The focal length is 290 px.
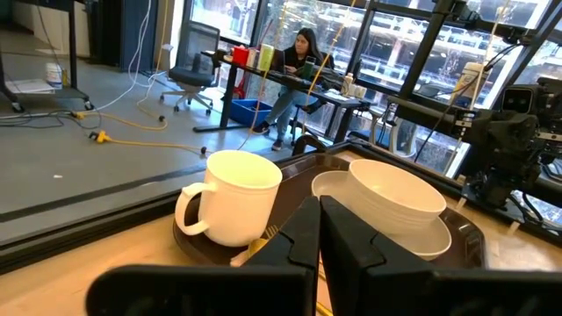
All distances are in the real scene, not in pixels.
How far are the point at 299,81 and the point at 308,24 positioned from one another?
6.214 feet

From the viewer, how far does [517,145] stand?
487 mm

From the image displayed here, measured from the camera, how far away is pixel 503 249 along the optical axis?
51.1 centimetres

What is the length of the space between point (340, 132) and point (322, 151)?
1.740 meters

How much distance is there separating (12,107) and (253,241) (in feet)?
9.690

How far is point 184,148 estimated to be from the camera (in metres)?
2.476

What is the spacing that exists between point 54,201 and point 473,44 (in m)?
3.518

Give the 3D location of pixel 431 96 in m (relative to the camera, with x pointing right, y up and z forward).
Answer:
(0.588, 0.259, 1.124)

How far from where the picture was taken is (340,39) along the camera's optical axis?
138.38 inches

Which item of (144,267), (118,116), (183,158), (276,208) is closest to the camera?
(144,267)

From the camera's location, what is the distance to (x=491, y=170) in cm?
64.3

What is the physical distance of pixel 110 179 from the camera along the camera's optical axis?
1.789m

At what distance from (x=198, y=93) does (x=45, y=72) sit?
1.575m

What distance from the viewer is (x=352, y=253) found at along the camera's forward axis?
0.066 m

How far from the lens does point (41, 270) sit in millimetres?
240

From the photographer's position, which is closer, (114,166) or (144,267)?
(144,267)

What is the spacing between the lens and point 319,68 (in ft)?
7.878

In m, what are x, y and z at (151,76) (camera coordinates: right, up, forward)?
(-1.970, 1.257, 4.214)

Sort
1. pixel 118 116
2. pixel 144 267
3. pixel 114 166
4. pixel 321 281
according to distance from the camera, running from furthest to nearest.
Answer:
pixel 118 116 → pixel 114 166 → pixel 321 281 → pixel 144 267

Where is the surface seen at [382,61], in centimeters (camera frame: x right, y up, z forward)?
(116.7, 118.5, 335.1)

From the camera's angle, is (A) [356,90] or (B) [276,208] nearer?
(B) [276,208]

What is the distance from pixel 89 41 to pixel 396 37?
4108 mm

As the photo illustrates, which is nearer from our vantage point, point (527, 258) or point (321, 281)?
point (321, 281)
